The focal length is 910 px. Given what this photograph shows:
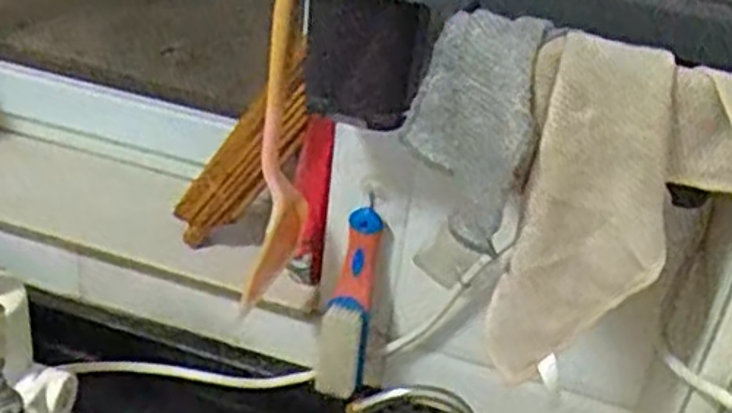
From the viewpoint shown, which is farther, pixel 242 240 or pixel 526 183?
pixel 242 240

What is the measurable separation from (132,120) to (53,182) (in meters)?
0.129

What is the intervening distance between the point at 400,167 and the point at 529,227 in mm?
224

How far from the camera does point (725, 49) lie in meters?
0.490

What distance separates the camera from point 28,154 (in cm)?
97.5

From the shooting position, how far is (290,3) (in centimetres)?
60.8

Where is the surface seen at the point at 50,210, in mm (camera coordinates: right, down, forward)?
(-347, 4, 1011)

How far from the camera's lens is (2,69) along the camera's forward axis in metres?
0.935

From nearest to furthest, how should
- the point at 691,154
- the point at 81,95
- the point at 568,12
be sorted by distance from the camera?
the point at 691,154 < the point at 568,12 < the point at 81,95

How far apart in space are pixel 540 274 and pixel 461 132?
0.089m

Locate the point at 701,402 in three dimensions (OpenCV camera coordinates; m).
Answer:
(0.198, 0.115, 0.534)

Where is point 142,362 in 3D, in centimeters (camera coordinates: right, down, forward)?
(-19.9, 13.9, 81.8)

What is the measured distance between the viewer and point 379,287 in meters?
0.744

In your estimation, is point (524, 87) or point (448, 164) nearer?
point (524, 87)

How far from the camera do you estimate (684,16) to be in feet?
1.646

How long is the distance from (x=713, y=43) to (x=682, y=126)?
6.9 centimetres

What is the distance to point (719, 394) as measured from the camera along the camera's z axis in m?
0.510

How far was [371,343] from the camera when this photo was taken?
767 mm

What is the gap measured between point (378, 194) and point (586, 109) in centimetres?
27.2

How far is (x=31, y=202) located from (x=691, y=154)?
764mm

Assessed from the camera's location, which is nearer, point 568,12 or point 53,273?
point 568,12

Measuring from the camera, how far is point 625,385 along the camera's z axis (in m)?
0.715

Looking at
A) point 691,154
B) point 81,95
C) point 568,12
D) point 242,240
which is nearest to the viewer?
point 691,154
